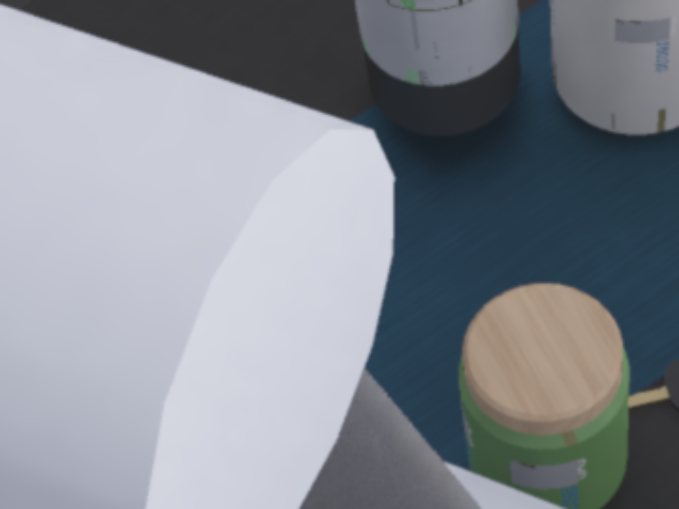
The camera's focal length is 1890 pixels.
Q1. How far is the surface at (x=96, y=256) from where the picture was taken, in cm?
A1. The camera is 30.2 cm from the surface at (x=96, y=256).

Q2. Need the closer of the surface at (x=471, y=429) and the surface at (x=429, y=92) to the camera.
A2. The surface at (x=471, y=429) is closest.

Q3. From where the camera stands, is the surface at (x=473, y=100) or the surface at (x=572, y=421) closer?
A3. The surface at (x=572, y=421) is closer to the camera.

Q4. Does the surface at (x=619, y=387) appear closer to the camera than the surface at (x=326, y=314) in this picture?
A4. no

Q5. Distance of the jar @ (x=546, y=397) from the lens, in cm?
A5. Roughly 73.1 cm from the viewpoint.

